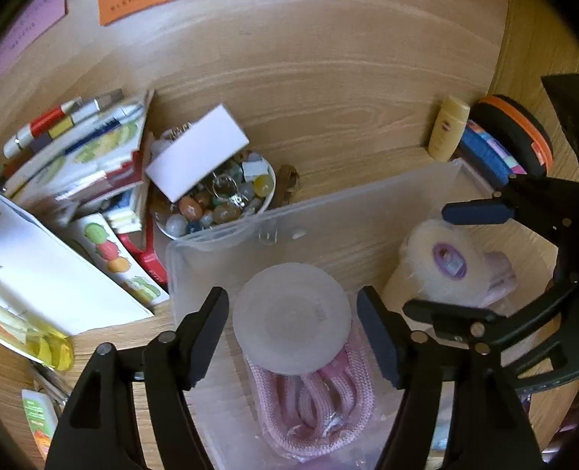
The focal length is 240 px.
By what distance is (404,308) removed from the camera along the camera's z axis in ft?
0.383

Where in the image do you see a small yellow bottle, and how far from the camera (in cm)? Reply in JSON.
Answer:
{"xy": [448, 127], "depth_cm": 24.2}

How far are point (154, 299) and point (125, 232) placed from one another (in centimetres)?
8.1

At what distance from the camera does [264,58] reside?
0.158 m

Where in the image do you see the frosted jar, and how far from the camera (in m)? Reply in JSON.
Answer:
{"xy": [291, 320], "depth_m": 0.120}

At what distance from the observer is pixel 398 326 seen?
3.07 inches

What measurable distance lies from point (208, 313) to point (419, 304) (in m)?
0.105

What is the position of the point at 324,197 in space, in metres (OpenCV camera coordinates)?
(0.022, -0.024, 0.145)

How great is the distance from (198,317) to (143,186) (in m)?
0.100

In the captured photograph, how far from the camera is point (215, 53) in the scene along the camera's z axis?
0.141m

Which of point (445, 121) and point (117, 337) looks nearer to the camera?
point (117, 337)

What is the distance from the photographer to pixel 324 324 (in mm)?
118

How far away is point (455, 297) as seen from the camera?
0.349 feet

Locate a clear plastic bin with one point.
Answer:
(370, 201)

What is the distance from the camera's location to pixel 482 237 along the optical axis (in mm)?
211

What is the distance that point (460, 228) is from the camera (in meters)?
0.138

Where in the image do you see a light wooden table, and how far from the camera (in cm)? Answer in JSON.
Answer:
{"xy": [332, 79], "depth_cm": 19.1}

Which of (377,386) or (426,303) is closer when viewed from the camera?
(426,303)

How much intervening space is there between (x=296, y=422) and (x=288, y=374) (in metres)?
0.043

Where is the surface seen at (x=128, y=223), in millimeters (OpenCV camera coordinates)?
(-100, -6, 120)
